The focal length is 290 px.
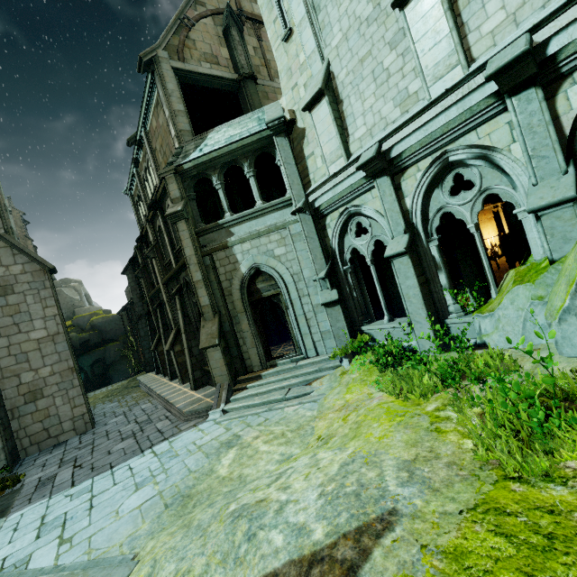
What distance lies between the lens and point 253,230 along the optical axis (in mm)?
11078

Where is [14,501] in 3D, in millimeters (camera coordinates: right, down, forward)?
(-7532, 5869, 7941)

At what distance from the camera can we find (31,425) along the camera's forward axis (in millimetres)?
11992

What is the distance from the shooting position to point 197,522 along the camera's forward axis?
4531 millimetres

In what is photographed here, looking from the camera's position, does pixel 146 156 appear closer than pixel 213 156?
No

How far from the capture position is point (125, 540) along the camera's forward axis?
16.6ft

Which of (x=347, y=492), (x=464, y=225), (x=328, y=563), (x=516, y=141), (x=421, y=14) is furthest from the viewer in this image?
(x=464, y=225)

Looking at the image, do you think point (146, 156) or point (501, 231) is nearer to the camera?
point (501, 231)

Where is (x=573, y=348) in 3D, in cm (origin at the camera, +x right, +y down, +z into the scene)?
(453, 95, 458)

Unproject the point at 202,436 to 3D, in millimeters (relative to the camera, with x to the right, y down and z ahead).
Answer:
(-2534, 4366, 8492)

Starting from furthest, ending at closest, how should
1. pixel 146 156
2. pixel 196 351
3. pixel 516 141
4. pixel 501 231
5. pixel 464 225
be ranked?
pixel 146 156 > pixel 196 351 > pixel 501 231 > pixel 464 225 > pixel 516 141

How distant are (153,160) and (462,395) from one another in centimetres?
1803

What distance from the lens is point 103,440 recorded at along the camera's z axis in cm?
1094

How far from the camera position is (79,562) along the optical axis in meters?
4.86

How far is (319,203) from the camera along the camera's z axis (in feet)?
32.9

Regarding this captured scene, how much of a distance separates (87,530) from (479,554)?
6.97m

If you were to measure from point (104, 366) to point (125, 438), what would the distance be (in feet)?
130

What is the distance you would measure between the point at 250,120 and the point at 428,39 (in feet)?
24.1

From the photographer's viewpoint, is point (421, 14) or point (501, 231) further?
point (501, 231)

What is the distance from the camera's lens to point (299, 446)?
20.9ft

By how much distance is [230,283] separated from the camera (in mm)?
11344

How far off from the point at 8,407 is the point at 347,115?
55.2 ft

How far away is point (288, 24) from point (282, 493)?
1343 centimetres
